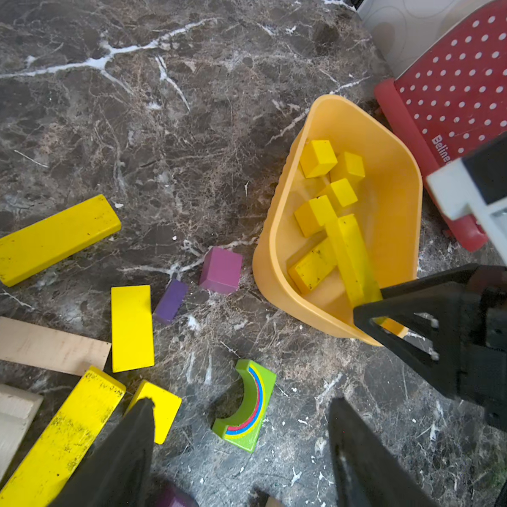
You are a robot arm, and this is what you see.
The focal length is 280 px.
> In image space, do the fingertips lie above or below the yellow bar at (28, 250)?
below
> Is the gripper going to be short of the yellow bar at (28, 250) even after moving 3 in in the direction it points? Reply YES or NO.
YES
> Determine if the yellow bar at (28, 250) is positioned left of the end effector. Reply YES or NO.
YES
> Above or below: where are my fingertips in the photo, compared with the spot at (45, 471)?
above
